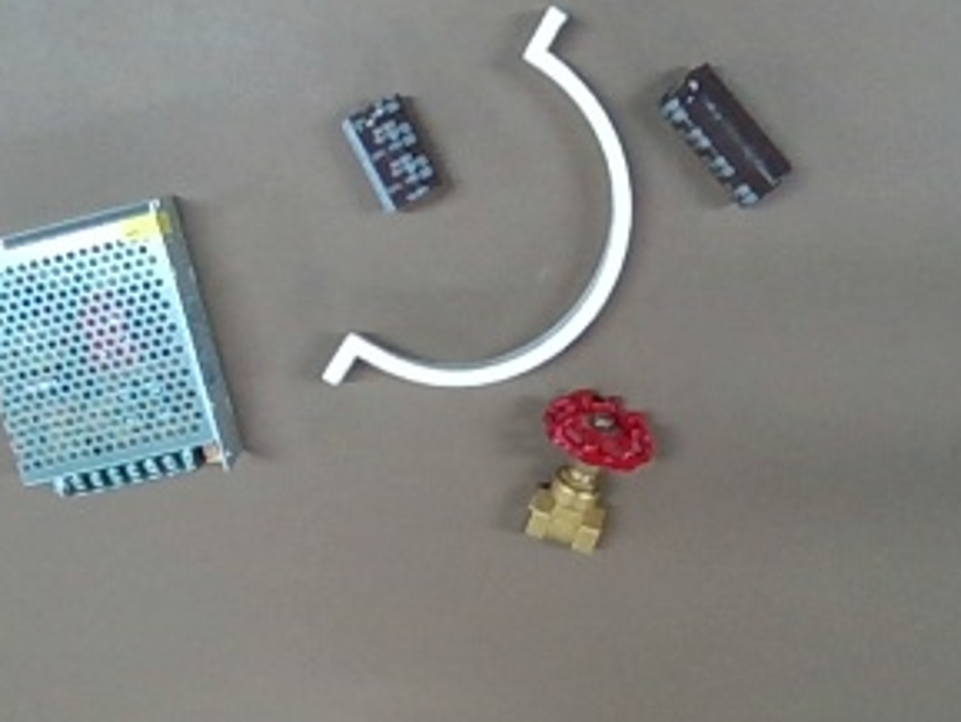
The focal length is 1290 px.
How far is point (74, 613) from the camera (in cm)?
65.8
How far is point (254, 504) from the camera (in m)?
0.640
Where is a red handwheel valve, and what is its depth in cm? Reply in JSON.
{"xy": [593, 427], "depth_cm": 58.9}
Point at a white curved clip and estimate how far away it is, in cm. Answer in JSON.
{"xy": [507, 367], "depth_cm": 59.4}
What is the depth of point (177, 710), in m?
0.666
